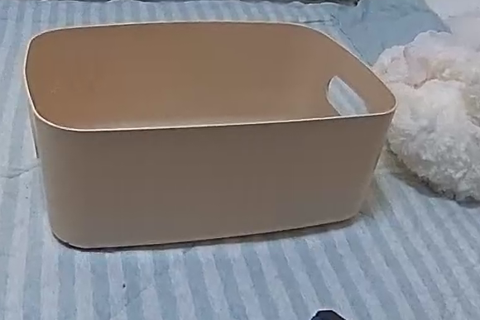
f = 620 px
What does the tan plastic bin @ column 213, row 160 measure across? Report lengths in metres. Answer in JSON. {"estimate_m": 0.269}
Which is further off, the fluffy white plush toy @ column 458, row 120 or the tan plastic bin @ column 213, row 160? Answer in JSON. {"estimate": "fluffy white plush toy"}
